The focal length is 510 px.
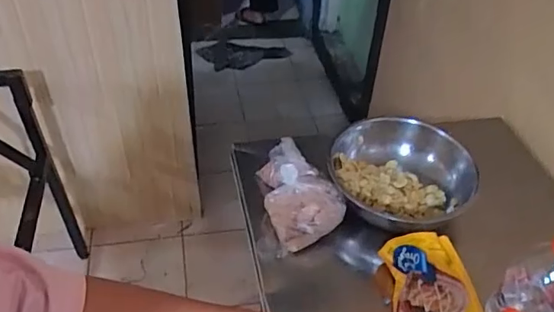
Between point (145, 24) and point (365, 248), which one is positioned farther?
point (145, 24)

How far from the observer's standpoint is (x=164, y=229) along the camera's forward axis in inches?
72.55

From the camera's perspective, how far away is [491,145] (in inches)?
44.84

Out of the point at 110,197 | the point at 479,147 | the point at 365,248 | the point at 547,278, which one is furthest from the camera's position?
the point at 110,197

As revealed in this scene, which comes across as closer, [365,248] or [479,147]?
[365,248]

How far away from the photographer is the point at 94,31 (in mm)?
1379

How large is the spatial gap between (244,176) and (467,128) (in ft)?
1.768

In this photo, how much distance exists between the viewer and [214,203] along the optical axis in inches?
83.19

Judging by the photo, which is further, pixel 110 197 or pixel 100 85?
pixel 110 197

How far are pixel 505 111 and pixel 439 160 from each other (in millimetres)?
1081

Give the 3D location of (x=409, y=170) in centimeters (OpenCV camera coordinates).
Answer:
(25.7, 2.8, 99.3)

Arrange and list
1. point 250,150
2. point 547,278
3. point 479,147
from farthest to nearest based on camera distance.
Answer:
point 479,147 → point 250,150 → point 547,278

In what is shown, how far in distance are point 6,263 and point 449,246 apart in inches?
26.08

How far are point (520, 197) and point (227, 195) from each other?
1.278m

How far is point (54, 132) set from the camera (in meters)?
1.513

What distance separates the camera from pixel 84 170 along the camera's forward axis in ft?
5.332

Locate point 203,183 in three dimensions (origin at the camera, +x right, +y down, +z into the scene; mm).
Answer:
(-301, 113, 2117)

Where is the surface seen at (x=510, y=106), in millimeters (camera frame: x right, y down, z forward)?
(829, -173, 1831)

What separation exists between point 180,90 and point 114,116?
0.204 meters

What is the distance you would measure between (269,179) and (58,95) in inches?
30.29

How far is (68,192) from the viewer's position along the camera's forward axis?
1649mm

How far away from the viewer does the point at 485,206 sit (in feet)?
3.521

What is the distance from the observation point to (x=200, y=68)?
2733mm
